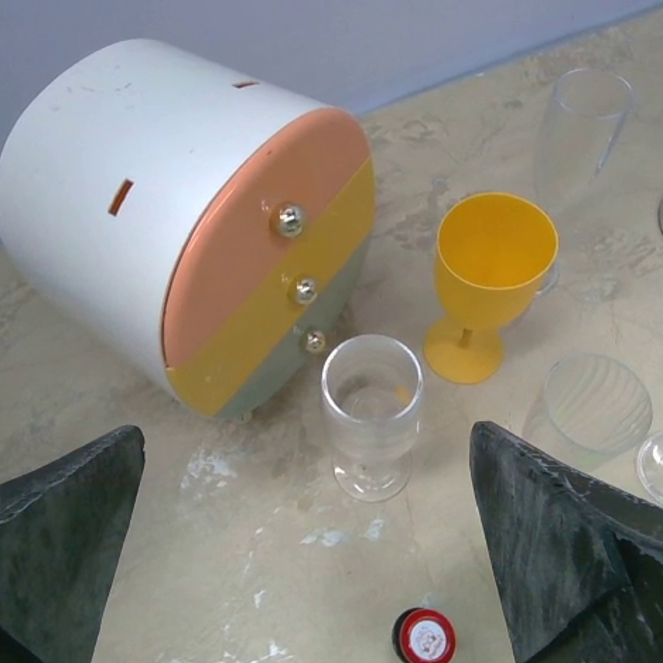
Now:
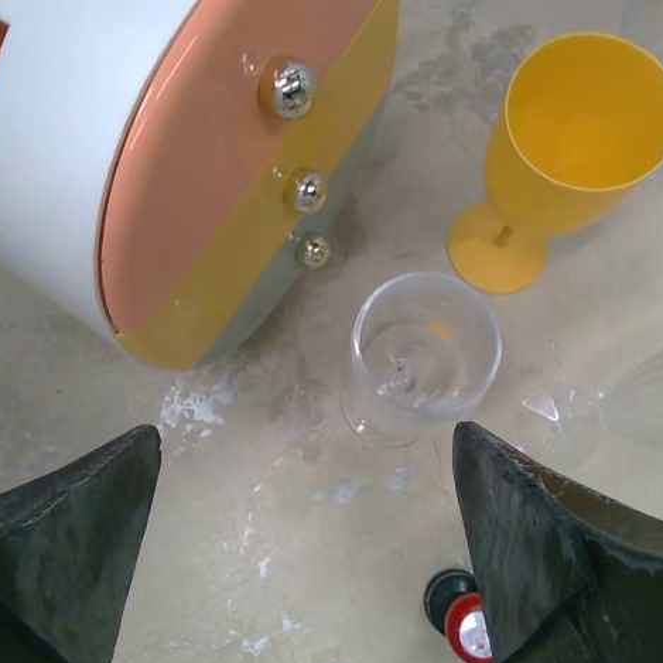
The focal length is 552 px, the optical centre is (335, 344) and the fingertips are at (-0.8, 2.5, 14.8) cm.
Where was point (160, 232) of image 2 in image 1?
[201, 302]
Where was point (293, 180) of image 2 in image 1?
[295, 282]
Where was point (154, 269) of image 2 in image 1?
[196, 325]
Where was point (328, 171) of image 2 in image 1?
[323, 281]
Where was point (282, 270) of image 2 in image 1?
[289, 354]
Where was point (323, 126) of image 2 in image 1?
[317, 248]
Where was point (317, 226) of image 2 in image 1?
[317, 325]
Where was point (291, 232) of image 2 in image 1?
[296, 324]
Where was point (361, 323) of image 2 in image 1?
[327, 369]
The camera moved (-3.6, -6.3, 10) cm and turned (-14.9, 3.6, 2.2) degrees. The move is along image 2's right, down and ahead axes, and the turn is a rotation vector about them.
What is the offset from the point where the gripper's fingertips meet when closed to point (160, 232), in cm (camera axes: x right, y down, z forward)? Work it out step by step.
Match in image 1: (201, 302)
Lens distortion: small
Without the rotation = (201, 302) rotated by (14.9, -3.6, -2.2) degrees = (150, 155)
Shift in y = 155 - 232 = -77 px
Pixels from centre = 155 - 344 = -189 px
Depth = (focal length × move down - pixels from centre × move ahead) / shift = (552 × (-6.3) - (-189) × 10) / (-77) = (-3477.6 - (-1890)) / (-77) = -1587.6 / (-77) = 20.6 cm
Right of the camera = (x - centre x) × depth / focal length = (160 - 335) × 20.6 / 552 = -6.5 cm
Down from the camera = (y - centre y) × depth / focal length = (232 - 344) × 20.6 / 552 = -4.2 cm
From the fingertips = (right, down, depth) - fingertips = (-6.5, -4.2, 20.6) - (-0.8, 2.5, 14.8) = (-5.7, -6.7, 5.8) cm
If I closed now, would that point be between the fingertips? no
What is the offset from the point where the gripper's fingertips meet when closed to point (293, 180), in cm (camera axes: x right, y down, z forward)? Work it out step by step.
Match in image 1: (295, 282)
Lens distortion: small
Without the rotation = (295, 282) rotated by (14.9, -3.6, -2.2) degrees = (250, 130)
Shift in y = 130 - 180 = -50 px
Pixels from centre = 130 - 344 = -214 px
Depth = (focal length × move down - pixels from centre × move ahead) / shift = (552 × (-6.3) - (-214) × 10) / (-50) = (-3477.6 - (-2140)) / (-50) = -1337.6 / (-50) = 26.8 cm
Right of the camera = (x - centre x) × depth / focal length = (293 - 335) × 26.8 / 552 = -2.0 cm
Down from the camera = (y - centre y) × depth / focal length = (180 - 344) × 26.8 / 552 = -8.0 cm
From the fingertips = (right, down, depth) - fingertips = (-2.0, -8.0, 26.8) - (-0.8, 2.5, 14.8) = (-1.2, -10.5, 12.0) cm
If I closed now, would that point be between the fingertips? no
